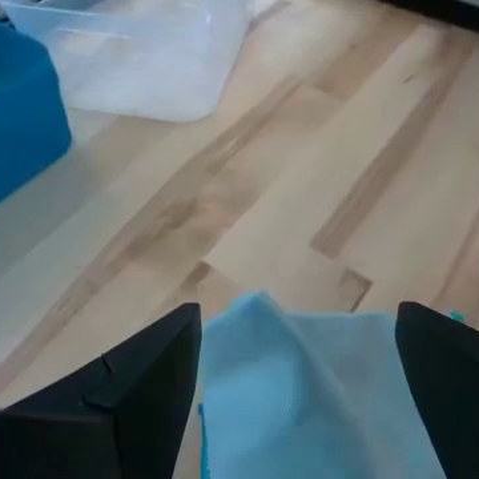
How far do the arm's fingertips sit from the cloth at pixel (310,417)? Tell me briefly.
Something like 1.3 inches.
